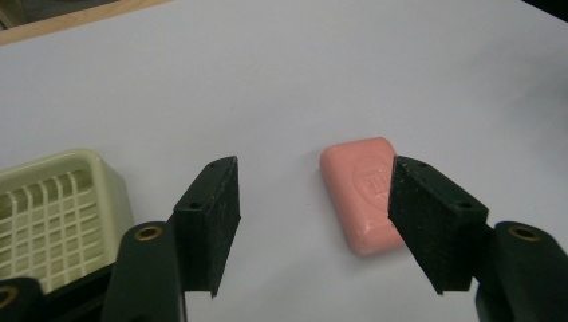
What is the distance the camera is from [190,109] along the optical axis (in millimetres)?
258

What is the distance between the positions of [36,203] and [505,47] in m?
0.46

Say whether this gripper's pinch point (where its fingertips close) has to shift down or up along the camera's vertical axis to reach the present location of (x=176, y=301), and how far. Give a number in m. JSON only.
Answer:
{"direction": "down", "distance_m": 0.017}

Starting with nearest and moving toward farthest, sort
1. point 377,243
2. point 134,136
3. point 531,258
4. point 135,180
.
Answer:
point 531,258 → point 377,243 → point 135,180 → point 134,136

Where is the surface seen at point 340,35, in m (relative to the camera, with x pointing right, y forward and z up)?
(0.063, 0.321, 0.139)

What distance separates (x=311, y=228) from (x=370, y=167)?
0.194 ft

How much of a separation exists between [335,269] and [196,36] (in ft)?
0.89

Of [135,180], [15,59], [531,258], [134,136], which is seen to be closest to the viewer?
[531,258]

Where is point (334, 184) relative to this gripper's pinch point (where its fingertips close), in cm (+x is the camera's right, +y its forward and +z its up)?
(2.5, 8.6, -0.8)

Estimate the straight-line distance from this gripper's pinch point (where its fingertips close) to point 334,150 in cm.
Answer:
10.1

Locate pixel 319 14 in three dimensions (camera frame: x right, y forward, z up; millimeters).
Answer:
(42, 343, 174)

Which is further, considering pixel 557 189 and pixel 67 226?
pixel 557 189

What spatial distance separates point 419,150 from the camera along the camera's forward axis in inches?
9.47

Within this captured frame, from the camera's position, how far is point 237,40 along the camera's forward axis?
0.31m

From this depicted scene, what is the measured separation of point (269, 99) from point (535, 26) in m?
0.33

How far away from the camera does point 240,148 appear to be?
237 millimetres

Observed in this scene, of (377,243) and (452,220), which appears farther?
(377,243)

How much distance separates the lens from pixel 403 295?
181 mm

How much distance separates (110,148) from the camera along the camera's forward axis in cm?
23.4

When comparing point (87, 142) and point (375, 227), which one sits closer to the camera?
point (375, 227)

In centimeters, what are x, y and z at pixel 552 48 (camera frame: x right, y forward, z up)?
(29.5, 31.8, 12.3)

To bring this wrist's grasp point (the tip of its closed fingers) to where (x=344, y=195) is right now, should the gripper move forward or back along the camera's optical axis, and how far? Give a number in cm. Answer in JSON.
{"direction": "forward", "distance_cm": 7.7}

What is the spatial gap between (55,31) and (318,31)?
310mm

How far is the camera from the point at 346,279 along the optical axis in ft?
0.61

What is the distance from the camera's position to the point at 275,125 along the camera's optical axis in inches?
9.88

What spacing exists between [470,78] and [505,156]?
0.305 ft

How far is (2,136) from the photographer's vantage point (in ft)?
0.78
